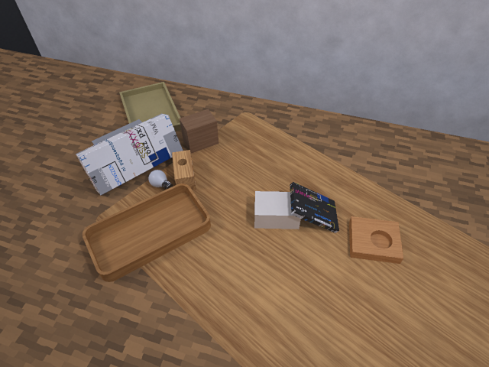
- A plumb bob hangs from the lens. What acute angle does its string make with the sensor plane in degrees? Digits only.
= 50
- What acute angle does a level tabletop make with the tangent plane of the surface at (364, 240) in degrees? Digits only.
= 0
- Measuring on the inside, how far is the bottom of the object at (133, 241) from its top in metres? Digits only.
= 0.019
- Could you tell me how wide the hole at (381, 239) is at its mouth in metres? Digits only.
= 0.033
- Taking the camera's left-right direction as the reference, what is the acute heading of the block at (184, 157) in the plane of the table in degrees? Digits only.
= 79
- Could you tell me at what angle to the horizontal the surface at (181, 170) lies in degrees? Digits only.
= 0
